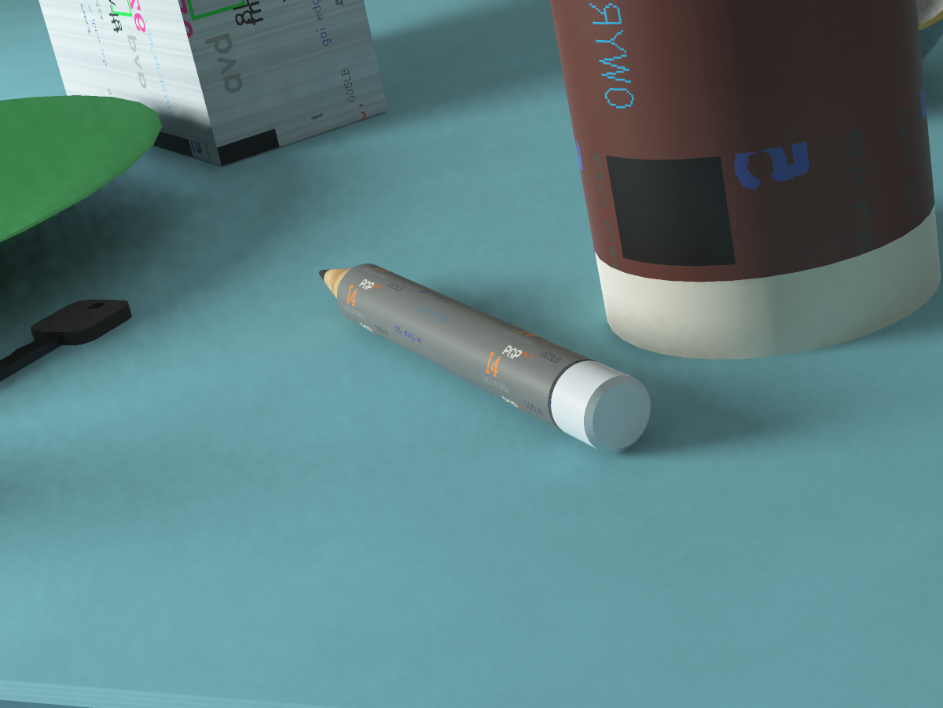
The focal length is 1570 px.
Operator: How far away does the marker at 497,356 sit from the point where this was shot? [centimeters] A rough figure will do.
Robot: 27 cm
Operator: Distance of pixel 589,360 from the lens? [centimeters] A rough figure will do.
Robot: 26 cm
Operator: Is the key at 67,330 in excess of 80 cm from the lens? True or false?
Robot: False
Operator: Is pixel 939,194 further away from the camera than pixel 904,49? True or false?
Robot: True
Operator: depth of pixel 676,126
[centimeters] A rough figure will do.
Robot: 27 cm
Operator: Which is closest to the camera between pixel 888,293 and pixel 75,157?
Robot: Pixel 888,293
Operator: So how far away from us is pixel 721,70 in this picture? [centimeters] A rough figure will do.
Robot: 26 cm
